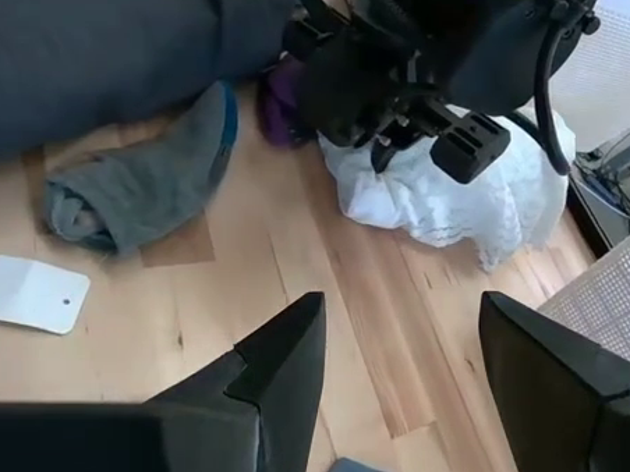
estimated depth of point <625, 169> = 281cm
point <102, 297> distance from viewpoint = 27cm
viewer distance to point <257, 305> = 31cm
point <29, 309> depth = 25cm
distant one of point <276, 167>, point <82, 358> = Point <276, 167>
